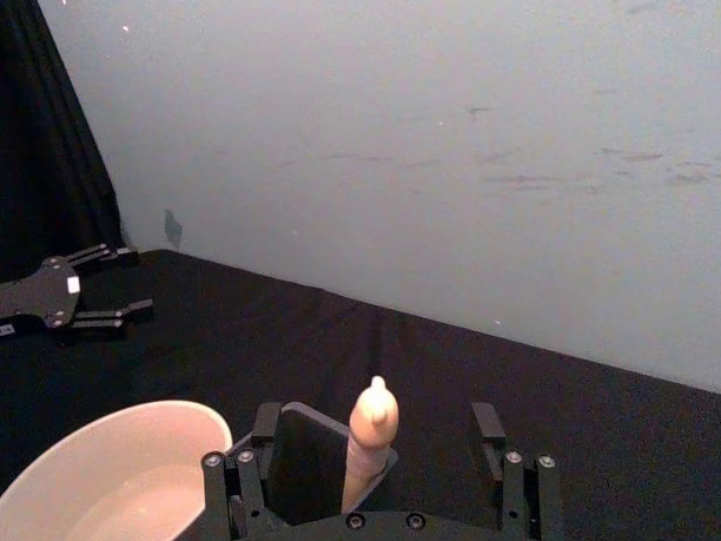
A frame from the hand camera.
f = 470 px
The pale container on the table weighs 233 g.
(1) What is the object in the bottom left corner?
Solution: A pale bowl
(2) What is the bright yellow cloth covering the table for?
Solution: The cloth is black, not yellow; its purpose isn't shown.
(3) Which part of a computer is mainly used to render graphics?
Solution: The GPU
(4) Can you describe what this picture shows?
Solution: A robot gripper reaches over a dark-covered table with a pale round container, a dark flat item and an upright pinkish object, while another gripper is visible at the left in front of a scuffed grey wall.
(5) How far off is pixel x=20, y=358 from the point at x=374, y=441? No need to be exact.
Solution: 59 centimeters.
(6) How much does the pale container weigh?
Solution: The pale container weighs 233 g.
